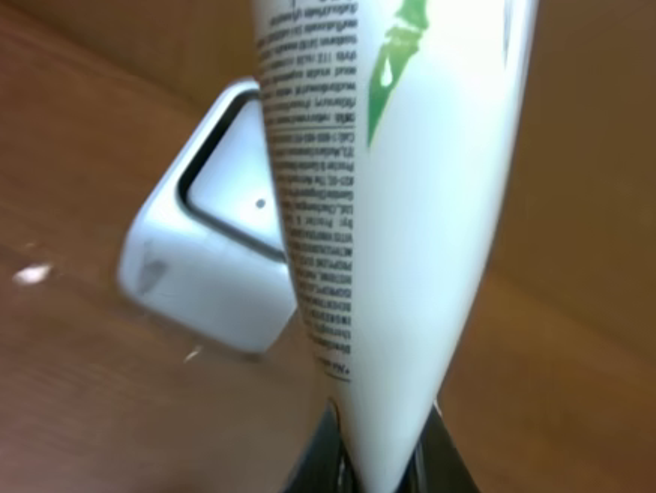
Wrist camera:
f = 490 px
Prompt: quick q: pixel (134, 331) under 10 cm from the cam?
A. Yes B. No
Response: B

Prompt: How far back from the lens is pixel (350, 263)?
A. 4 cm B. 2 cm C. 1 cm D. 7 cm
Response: D

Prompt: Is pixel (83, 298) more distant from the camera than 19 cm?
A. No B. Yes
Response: B

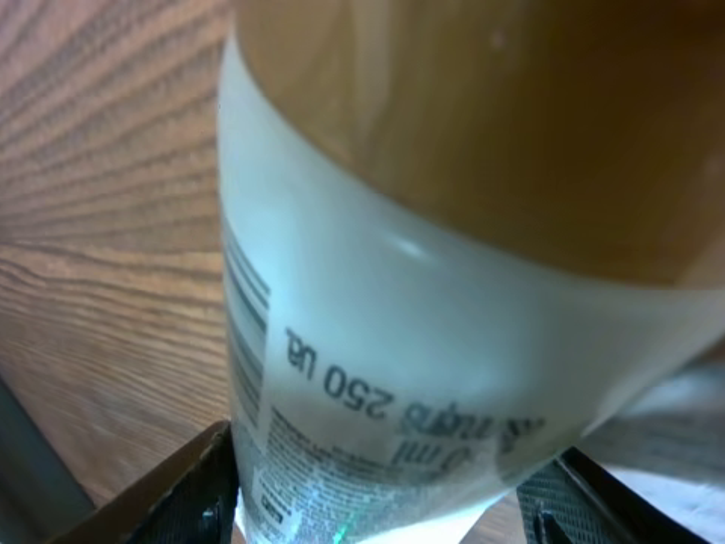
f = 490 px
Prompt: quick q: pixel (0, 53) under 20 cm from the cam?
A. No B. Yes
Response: B

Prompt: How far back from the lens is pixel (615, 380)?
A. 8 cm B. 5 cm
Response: A

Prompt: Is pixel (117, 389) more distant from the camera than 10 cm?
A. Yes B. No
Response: A

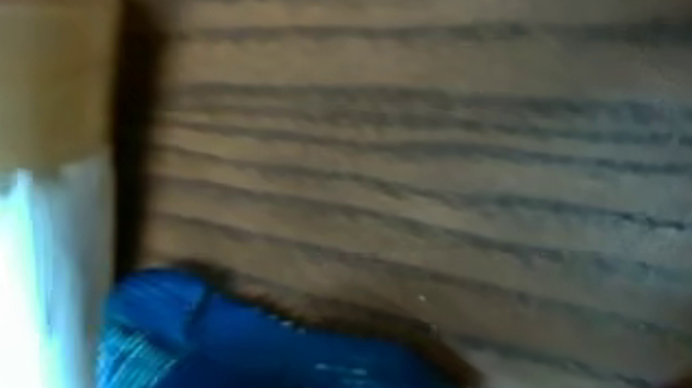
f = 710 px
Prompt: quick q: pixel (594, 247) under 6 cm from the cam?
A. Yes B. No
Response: B

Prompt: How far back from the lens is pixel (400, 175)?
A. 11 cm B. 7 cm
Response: A

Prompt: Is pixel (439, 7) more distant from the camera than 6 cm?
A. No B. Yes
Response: B

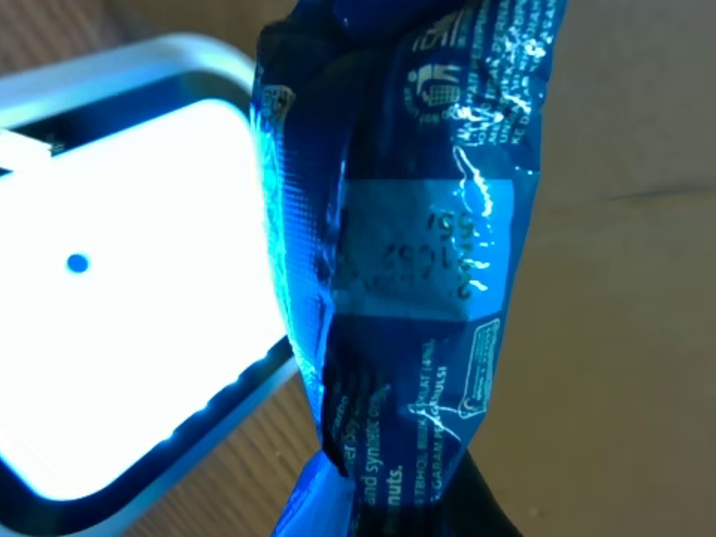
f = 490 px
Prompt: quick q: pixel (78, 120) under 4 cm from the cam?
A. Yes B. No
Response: B

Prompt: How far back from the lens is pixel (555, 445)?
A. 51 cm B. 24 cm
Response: B

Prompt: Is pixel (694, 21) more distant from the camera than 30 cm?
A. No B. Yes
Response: A

